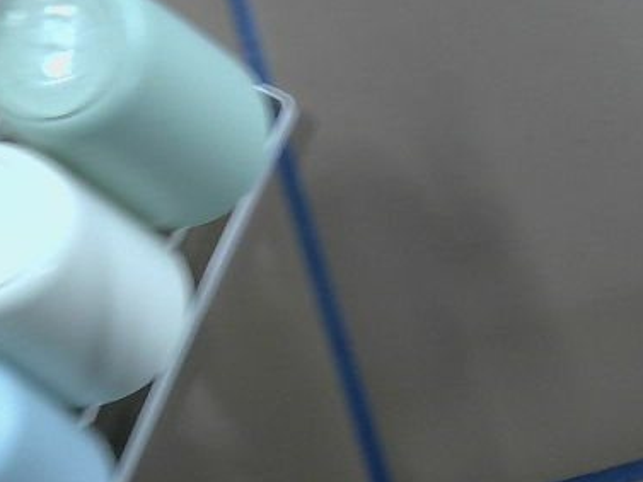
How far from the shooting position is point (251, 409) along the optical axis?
0.376 meters

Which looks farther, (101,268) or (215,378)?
(215,378)

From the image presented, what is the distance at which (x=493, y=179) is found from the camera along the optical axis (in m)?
0.380

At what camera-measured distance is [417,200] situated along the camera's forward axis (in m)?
0.383

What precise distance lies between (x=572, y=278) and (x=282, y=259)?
0.139 meters

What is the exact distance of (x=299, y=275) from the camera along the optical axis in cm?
38.4

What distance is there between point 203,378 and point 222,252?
0.202 feet

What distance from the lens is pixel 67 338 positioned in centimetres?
24.4

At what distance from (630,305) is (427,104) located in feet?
0.449

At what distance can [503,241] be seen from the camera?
37.4 centimetres

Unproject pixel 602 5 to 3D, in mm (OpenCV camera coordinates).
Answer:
(137, -115, 388)

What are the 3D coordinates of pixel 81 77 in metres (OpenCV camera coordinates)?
(-0.067, -0.046, 0.230)

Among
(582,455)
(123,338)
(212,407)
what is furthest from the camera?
(212,407)

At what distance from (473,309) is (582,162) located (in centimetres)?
8.8

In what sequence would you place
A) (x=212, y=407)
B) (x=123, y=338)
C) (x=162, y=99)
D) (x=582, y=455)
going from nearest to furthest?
(x=162, y=99) → (x=123, y=338) → (x=582, y=455) → (x=212, y=407)

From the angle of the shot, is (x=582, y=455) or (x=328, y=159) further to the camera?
(x=328, y=159)

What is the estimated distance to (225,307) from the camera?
385 mm

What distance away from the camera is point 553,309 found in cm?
36.6

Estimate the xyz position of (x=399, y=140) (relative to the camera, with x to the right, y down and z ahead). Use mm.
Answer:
(38, -49, 388)

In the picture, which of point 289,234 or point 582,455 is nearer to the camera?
point 582,455

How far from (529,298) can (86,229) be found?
214 mm

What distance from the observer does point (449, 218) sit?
379 millimetres

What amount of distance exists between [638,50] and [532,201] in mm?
91
